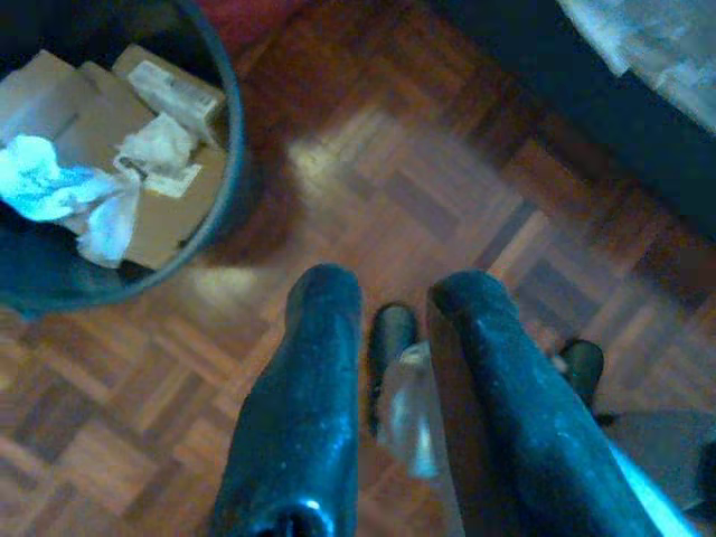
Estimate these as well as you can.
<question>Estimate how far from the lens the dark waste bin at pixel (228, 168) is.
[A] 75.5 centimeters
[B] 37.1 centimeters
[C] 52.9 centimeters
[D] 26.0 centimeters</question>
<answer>B</answer>
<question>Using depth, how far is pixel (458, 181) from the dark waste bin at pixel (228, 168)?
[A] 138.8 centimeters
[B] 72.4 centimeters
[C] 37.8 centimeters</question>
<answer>C</answer>
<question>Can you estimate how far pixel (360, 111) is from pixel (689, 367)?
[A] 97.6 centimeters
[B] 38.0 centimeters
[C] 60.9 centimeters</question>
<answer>C</answer>
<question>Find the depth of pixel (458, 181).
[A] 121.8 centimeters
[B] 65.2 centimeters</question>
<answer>B</answer>
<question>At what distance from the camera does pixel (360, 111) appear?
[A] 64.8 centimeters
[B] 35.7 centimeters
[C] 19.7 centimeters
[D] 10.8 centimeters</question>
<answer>A</answer>
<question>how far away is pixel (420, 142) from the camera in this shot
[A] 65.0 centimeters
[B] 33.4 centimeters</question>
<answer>A</answer>
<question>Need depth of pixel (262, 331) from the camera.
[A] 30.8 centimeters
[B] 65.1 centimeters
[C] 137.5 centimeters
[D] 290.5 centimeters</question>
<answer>B</answer>
